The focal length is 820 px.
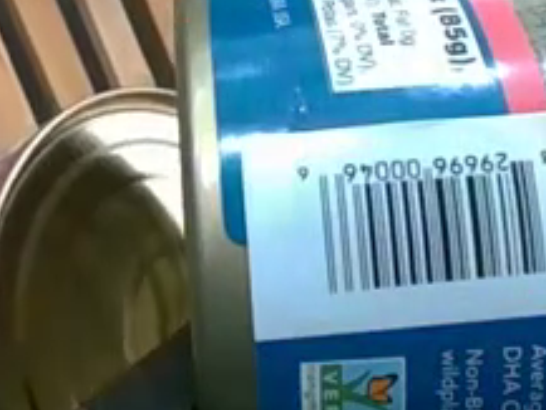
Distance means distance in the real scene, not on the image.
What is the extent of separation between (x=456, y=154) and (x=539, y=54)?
1.5 centimetres

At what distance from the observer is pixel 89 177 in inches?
4.88

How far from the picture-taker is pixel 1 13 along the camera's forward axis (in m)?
0.25

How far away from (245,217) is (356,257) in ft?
0.04

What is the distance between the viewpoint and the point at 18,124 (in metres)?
0.23

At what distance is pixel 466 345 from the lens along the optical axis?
73 millimetres

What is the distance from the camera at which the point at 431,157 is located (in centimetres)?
7.5

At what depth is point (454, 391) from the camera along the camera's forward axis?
7.3 centimetres

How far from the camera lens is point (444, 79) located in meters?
0.08

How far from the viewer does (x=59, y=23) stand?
25.0 cm

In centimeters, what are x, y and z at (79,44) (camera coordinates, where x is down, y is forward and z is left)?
(-5.1, 26.5, 6.1)

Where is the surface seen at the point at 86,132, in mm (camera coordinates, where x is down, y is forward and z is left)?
(-11, 126, 28)

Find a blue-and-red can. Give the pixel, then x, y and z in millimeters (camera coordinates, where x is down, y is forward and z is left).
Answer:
[408,265], at (5, 73, -12)
